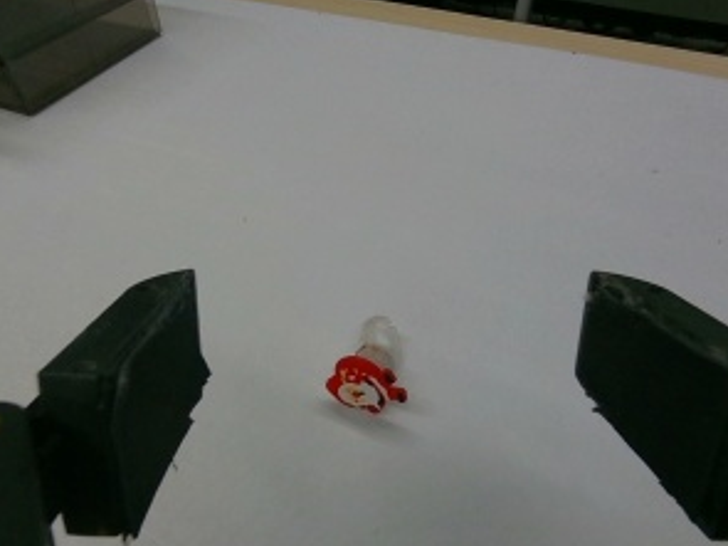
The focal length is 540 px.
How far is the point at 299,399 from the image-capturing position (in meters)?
0.19

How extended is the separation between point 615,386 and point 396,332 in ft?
0.40

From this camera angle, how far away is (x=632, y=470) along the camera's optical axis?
0.568 feet

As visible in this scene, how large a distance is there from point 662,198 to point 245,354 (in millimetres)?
215

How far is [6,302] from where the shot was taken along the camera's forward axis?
21.8cm

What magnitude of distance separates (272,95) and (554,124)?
17.3 centimetres

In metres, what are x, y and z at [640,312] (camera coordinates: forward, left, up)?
(0.083, -0.042, -0.006)

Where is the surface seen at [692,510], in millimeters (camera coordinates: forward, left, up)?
(76, -45, -33)

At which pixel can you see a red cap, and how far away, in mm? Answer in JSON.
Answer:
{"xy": [368, 374], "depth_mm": 173}

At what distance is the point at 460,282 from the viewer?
22.9cm

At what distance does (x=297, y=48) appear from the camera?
389mm

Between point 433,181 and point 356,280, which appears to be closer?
point 356,280

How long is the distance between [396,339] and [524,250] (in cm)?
7.9

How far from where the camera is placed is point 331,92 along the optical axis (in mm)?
342

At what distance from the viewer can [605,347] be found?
9.1cm

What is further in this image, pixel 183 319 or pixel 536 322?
pixel 536 322

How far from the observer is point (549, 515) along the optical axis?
0.16 meters

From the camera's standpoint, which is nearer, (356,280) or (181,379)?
(181,379)
